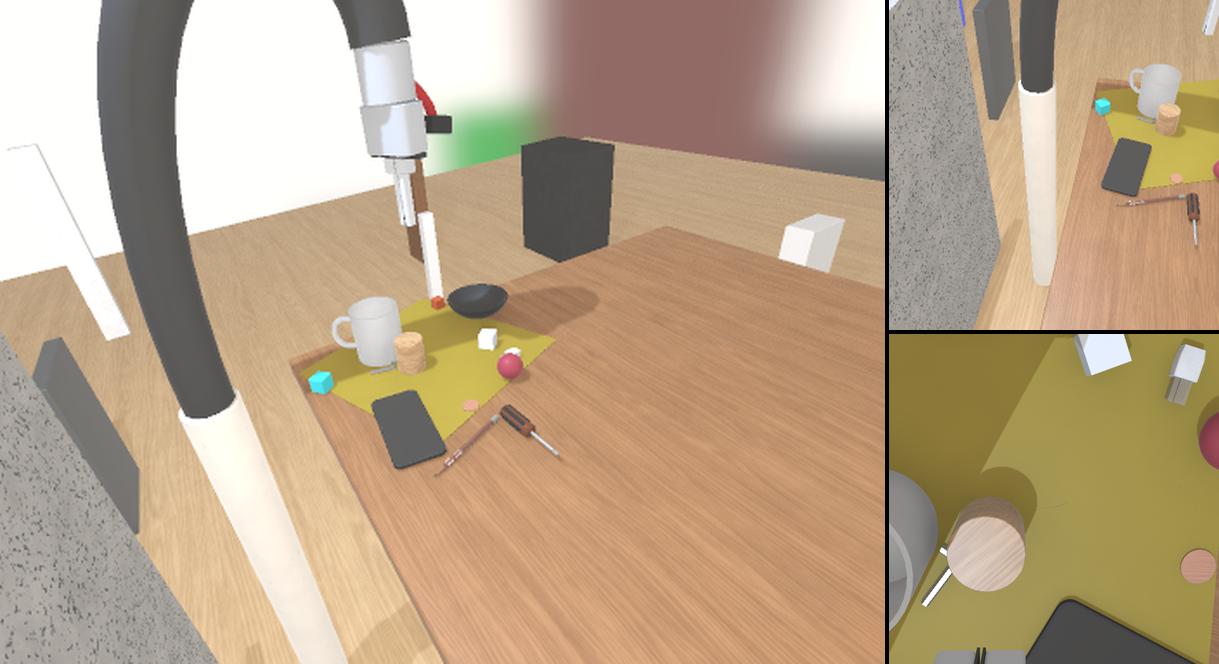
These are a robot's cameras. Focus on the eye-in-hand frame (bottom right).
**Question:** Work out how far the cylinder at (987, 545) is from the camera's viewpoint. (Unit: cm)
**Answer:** 29.7 centimeters.

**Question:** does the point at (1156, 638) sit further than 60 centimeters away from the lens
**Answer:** No.

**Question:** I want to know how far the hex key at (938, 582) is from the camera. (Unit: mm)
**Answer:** 351 millimeters.

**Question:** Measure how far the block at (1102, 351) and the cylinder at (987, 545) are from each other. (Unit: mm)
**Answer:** 130 millimeters.

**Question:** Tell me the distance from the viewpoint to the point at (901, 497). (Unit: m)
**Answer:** 0.296 meters.

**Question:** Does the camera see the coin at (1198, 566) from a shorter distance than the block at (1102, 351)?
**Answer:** No.

